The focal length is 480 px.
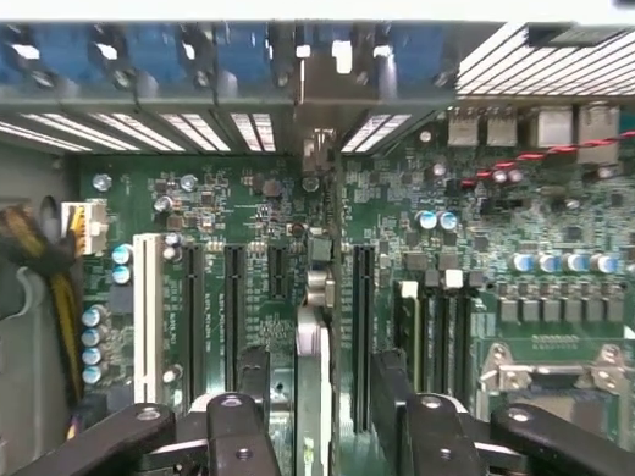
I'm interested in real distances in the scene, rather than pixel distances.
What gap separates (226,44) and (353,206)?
0.443 feet

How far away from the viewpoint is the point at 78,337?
22.3 centimetres

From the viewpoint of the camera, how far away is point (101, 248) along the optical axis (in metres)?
0.22

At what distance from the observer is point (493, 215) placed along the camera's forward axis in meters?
0.24

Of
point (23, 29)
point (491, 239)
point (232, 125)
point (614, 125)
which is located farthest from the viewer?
point (491, 239)

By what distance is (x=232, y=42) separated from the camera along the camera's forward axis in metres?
0.11

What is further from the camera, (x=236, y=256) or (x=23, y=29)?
(x=236, y=256)

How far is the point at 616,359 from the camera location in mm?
244

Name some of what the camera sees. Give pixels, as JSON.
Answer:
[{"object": "thin card", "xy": [312, 393]}]

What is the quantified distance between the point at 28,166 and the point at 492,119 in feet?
0.66

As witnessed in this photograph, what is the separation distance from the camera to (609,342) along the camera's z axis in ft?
0.80

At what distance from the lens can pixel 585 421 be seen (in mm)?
244

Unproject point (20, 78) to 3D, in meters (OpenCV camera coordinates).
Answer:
(-0.074, -0.040, 0.115)

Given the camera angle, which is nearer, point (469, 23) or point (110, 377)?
point (469, 23)

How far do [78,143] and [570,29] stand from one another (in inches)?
6.81

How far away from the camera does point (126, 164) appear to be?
0.23m

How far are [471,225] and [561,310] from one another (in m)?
0.06

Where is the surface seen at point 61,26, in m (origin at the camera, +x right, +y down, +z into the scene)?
(-0.057, -0.047, 0.102)
